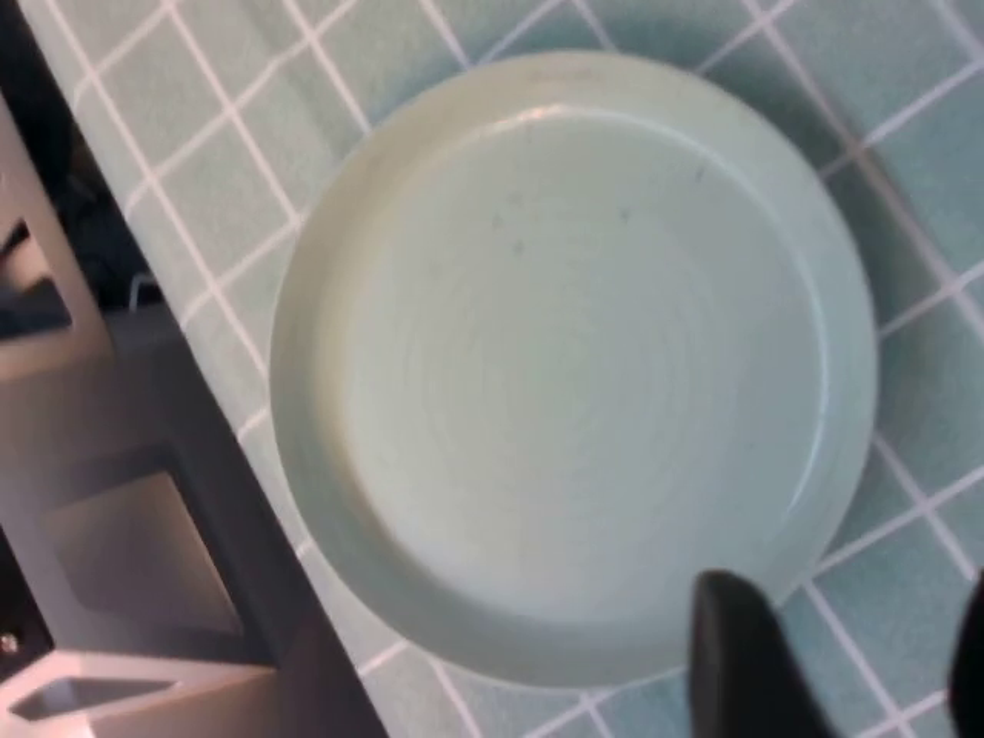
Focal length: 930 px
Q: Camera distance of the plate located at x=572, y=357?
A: It's about 0.315 m away.
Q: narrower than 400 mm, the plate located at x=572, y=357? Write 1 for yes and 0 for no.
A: 1
